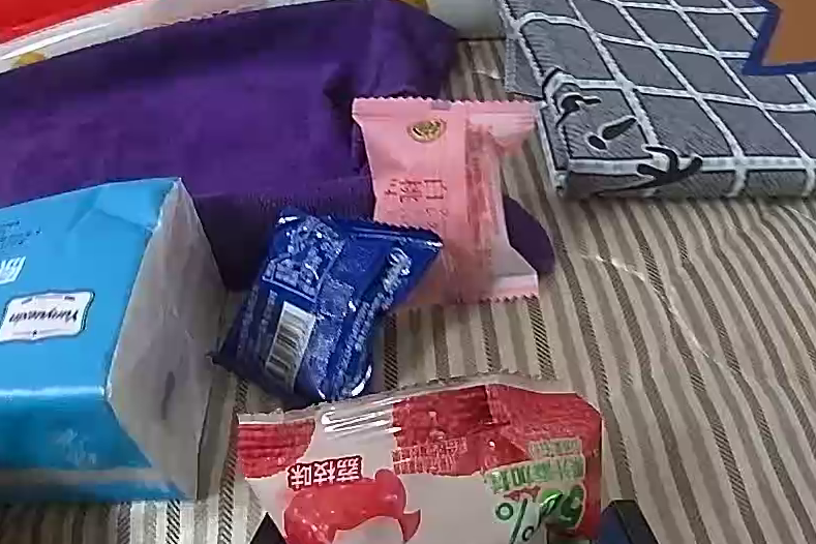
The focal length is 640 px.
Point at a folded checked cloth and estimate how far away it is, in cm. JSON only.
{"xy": [702, 30], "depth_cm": 29.1}
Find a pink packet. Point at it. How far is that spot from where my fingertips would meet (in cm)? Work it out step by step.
Where the fingertips would meet: pixel (459, 524), depth ≈ 12.9 cm
Pink packet: pixel (444, 195), depth ≈ 18.0 cm
Forward = object depth - fingertip depth = 18.0 - 12.9 = 5.1 cm
Right of the fingertips ≈ -0.4 cm
Down from the fingertips ≈ -8.0 cm
Straight-line distance = √(forward² + right² + down²) = √(5.1² + (-0.4)² + (-8.0)²) = 9.5 cm
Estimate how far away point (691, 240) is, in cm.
23.5
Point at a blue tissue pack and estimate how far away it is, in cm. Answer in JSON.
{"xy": [30, 340], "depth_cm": 12.8}
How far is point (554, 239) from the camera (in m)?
0.234
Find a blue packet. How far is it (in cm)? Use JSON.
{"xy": [330, 309], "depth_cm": 17.9}
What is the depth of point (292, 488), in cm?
9.8
